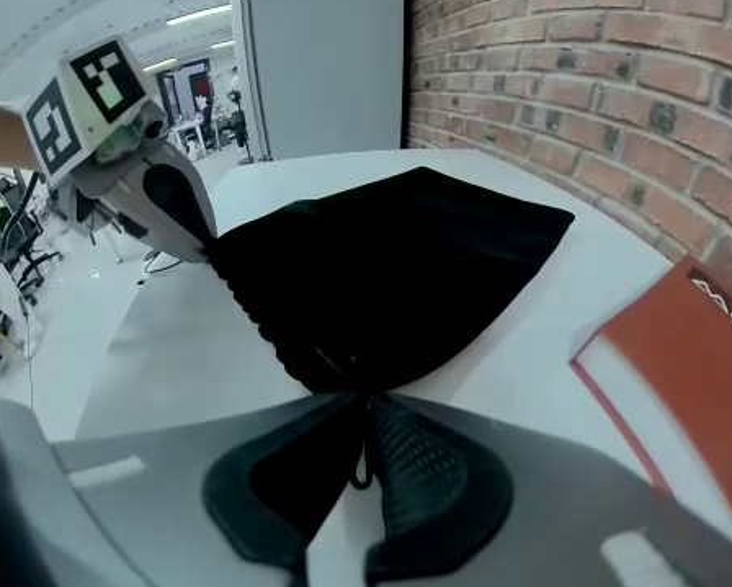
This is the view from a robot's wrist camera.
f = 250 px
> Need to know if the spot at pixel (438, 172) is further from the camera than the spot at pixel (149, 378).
yes
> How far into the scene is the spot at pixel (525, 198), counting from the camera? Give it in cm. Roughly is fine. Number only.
31
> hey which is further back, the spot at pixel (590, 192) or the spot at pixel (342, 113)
spot at pixel (342, 113)
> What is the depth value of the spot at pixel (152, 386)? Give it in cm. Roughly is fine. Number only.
12
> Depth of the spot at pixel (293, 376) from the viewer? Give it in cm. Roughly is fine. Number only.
13
